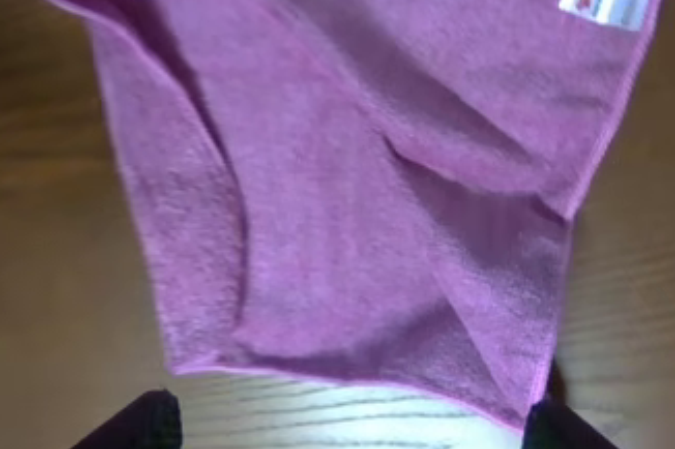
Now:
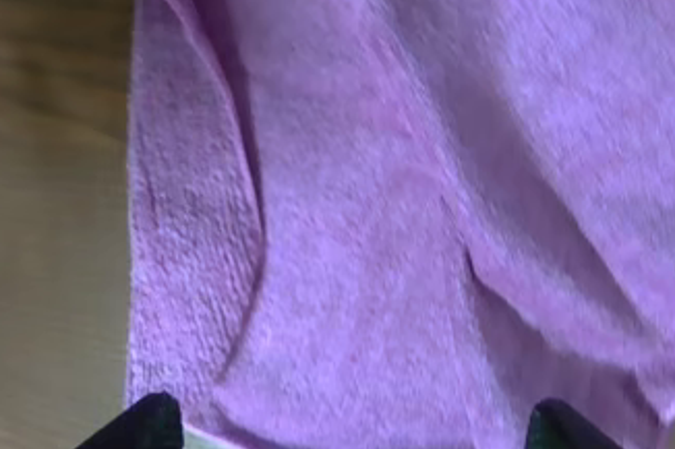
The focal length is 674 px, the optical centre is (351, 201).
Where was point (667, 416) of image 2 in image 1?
[568, 215]
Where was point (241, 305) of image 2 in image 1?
[237, 248]
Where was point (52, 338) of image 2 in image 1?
[95, 341]
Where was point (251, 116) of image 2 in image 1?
[204, 102]
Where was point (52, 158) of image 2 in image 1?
[58, 191]
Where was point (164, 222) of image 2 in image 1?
[160, 201]
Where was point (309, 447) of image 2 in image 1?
[324, 350]
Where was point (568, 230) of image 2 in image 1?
[454, 104]
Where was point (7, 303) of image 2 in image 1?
[50, 326]
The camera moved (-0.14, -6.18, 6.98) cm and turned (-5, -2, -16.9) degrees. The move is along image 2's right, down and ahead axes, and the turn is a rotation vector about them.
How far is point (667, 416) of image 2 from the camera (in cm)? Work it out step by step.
Match in image 1: (568, 215)
Lens distortion: small
With the camera's turn undone = (568, 215) rotated by (5, 2, 16.9) degrees = (588, 223)
Parallax in y = 223 − 416 = -193 px
Pixels from centre = 223 − 201 = 22 px
Depth = (focal length × move down − pixels from centre × move ahead) / parallax = (674 × (-6.18) − 22 × 6.98) / (-193) = (-4165.32 − 153.56) / (-193) = -4318.88 / (-193) = 22.4 cm
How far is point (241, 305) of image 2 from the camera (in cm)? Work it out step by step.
Match in image 1: (237, 248)
Lens distortion: small
With the camera's turn undone = (237, 248) rotated by (5, 2, 16.9) degrees = (261, 158)
Parallax in y = 158 − 305 = -147 px
Pixels from centre = 158 − 201 = -43 px
Depth = (focal length × move down − pixels from centre × move ahead) / parallax = (674 × (-6.18) − (-43) × 6.98) / (-147) = (-4165.32 − (-300.14)) / (-147) = -3865.18 / (-147) = 26.3 cm
